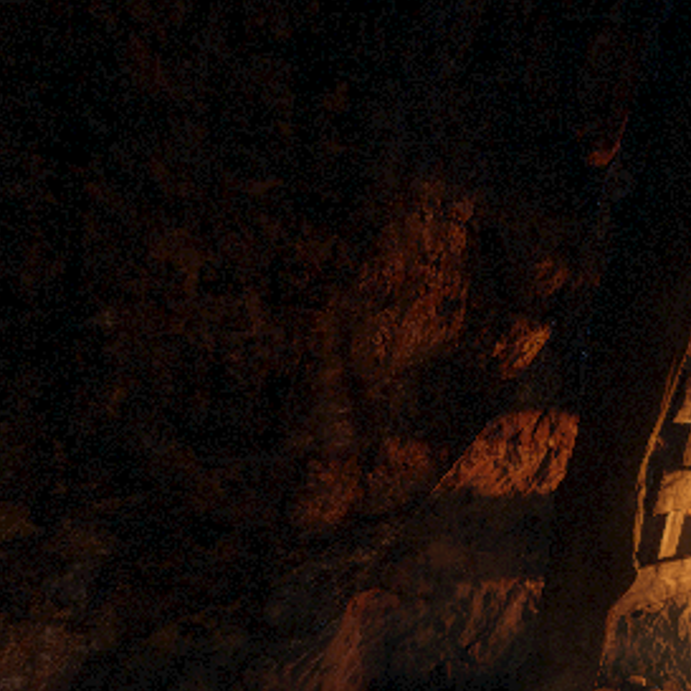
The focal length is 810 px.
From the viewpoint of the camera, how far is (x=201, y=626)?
10.6 ft

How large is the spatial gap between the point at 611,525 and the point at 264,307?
1.58m

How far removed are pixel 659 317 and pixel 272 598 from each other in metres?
1.91

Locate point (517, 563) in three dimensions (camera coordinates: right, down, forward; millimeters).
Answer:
(968, 1215, 4329)

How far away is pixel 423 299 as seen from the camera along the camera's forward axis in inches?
122

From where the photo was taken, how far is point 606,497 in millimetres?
3109

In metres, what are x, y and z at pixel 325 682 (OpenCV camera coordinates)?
(-0.10, 1.62, 3.74)

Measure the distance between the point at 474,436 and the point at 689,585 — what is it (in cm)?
181

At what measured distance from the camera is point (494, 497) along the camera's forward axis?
13.7 ft

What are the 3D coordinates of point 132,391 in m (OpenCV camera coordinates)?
(-0.66, 0.17, 2.74)

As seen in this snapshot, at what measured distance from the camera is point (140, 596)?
10.2 feet

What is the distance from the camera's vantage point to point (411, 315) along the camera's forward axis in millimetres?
3085

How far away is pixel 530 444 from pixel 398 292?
1631 mm

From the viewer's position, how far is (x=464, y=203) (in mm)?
3104

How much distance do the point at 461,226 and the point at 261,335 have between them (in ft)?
2.84

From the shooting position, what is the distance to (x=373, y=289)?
2.94m

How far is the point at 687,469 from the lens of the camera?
3989mm
